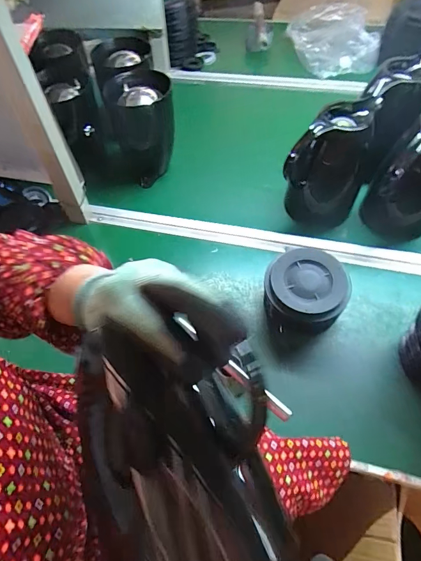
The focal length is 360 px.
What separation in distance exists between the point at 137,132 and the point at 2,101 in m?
0.262

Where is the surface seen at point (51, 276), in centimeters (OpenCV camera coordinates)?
(-14.7, -0.3, 32.0)

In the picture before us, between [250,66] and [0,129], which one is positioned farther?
[250,66]

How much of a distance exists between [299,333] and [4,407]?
460 millimetres

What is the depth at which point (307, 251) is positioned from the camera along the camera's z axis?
1.897 ft

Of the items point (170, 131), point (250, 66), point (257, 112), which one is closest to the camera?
point (170, 131)

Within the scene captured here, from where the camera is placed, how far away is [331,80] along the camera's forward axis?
0.965 meters

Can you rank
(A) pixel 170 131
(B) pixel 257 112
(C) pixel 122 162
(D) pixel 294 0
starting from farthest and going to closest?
(D) pixel 294 0 > (B) pixel 257 112 > (C) pixel 122 162 > (A) pixel 170 131

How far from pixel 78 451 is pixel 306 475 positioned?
0.842 feet

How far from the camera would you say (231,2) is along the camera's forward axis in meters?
1.553

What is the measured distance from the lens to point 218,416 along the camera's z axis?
0.811ft

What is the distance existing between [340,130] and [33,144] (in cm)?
50.1

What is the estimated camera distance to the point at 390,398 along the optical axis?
55.9cm

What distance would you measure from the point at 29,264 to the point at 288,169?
459 millimetres

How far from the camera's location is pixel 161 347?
0.224 metres

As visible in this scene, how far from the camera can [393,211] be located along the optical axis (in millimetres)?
671

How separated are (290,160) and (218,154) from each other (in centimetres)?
47.3

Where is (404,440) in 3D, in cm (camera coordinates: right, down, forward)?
(27.3, 22.8, 53.8)

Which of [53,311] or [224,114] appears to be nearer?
[53,311]

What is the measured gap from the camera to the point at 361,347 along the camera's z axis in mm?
586

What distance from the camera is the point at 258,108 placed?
37.96 inches

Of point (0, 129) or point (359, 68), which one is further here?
point (359, 68)

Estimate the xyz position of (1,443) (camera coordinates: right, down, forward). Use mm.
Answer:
(-149, 116, 244)
